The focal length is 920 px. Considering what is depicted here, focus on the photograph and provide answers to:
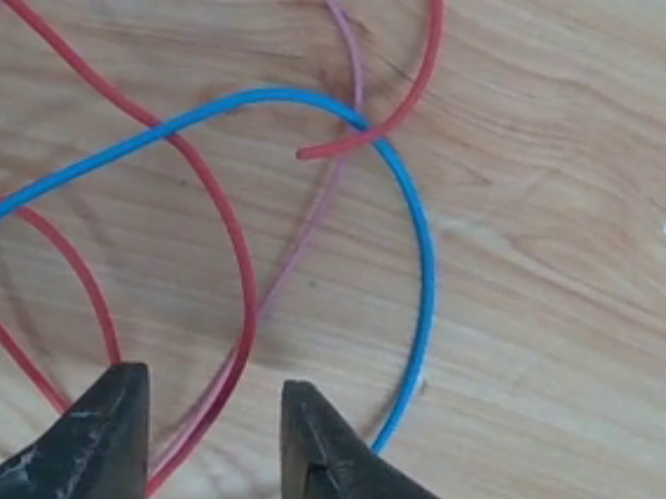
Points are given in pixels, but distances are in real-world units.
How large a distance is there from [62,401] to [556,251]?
9.0 centimetres

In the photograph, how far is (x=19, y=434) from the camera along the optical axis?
15.1 centimetres

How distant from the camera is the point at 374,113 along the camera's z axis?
0.510 ft

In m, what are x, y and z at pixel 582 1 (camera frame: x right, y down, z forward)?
(0.041, -0.041, 0.160)

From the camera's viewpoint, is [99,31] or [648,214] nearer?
[99,31]

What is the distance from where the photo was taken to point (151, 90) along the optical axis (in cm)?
14.6

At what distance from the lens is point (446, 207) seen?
0.529 ft

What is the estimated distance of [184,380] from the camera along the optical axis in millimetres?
156

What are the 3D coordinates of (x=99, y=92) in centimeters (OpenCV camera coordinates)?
(-3.7, -2.5, 14.4)

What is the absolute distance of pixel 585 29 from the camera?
0.161 meters

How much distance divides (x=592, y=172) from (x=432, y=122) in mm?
30

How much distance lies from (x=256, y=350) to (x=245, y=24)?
0.179 ft

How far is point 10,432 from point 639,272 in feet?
0.376

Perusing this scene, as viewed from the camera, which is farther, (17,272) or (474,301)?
(474,301)

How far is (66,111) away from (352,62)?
1.85 inches

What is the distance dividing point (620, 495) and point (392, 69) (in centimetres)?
9.2

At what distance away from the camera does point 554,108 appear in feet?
0.533

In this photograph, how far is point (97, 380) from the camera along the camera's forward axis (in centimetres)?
13.7

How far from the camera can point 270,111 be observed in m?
0.151

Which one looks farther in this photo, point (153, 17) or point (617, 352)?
point (617, 352)

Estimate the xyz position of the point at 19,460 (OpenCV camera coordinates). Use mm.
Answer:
(-35, 24, 100)
